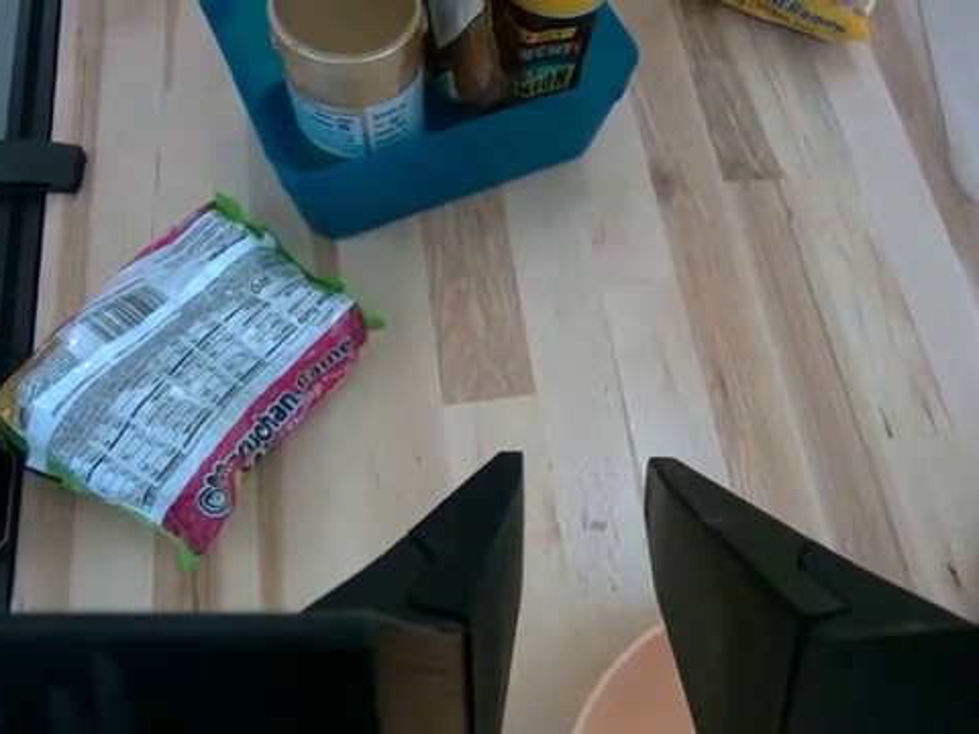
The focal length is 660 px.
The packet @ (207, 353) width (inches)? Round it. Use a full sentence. The real width of the packet @ (207, 353) is roughly 5 inches.
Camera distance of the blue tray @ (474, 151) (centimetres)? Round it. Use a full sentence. The camera sees the blue tray @ (474, 151) at a depth of 32 centimetres.
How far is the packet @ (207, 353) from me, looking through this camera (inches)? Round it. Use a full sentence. The depth of the packet @ (207, 353) is 10 inches.
